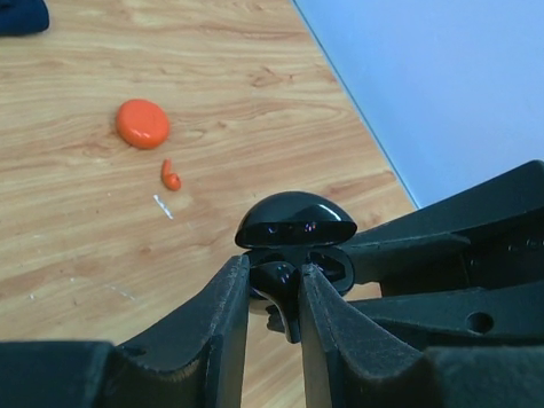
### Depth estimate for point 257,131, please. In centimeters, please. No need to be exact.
about 52 cm

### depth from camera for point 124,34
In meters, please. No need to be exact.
about 0.47 m

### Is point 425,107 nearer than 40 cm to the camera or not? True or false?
false

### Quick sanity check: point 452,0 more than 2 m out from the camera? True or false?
false

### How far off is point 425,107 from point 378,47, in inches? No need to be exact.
about 5 in

